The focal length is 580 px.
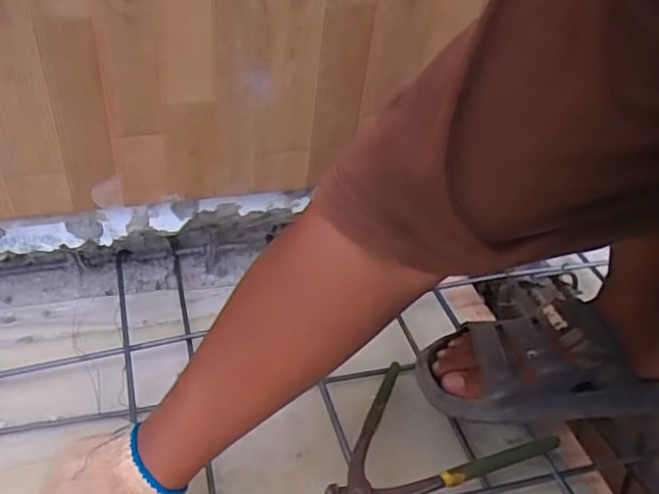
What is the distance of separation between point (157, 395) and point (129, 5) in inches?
16.18

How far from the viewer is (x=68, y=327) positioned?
26.42 inches

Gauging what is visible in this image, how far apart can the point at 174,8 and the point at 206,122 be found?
10.9cm

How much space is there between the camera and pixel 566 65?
0.253m

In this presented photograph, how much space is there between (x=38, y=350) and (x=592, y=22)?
0.616 meters

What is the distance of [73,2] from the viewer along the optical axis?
0.460 meters

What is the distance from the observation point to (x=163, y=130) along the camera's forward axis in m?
0.559

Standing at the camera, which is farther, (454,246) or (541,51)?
(454,246)

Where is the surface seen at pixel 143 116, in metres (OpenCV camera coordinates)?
(-0.178, -0.125, 0.544)

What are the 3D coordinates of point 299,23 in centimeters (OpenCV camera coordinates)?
(-3.0, -19.7, 53.4)

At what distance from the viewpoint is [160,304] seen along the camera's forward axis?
0.723 meters

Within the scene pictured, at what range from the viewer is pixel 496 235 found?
0.315m

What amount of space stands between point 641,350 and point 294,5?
0.442m

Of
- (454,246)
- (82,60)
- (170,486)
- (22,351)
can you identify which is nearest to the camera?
(454,246)

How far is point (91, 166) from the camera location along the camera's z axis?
0.553 metres

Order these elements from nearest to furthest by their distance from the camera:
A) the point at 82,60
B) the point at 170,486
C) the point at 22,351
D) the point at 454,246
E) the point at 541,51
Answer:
the point at 541,51, the point at 454,246, the point at 170,486, the point at 82,60, the point at 22,351

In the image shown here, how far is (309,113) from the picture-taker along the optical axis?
0.597 meters

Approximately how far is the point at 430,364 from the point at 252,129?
29.3 centimetres

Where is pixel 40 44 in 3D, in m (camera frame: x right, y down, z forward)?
(-0.246, -0.173, 0.475)

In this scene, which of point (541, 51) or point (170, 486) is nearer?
point (541, 51)

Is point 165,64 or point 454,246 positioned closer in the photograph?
point 454,246

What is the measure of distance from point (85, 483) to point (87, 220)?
1.022 feet

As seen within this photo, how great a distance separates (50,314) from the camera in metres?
0.679
